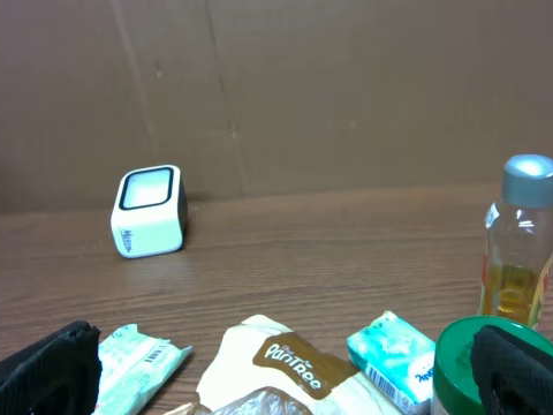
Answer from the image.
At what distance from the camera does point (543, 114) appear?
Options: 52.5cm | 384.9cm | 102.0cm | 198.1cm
52.5cm
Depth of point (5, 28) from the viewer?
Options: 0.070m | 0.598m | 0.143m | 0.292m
0.598m
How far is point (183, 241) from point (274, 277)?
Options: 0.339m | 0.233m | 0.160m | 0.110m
0.160m
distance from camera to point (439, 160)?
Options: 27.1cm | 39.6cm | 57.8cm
57.8cm
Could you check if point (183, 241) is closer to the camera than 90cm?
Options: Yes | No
Yes
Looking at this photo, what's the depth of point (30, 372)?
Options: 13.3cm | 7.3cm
7.3cm
